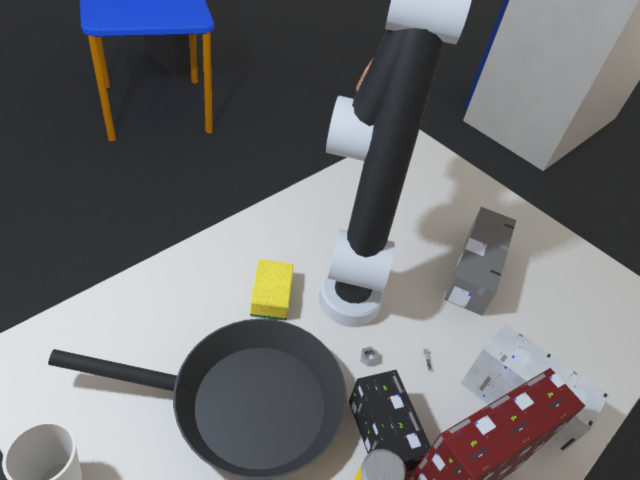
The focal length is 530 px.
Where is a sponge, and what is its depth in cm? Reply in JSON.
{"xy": [271, 290], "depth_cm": 87.1}
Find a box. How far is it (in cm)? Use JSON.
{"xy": [481, 261], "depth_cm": 93.6}
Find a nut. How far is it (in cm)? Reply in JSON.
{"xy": [370, 352], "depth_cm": 85.5}
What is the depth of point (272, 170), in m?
2.101
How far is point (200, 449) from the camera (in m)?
0.693
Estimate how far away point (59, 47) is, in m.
2.502
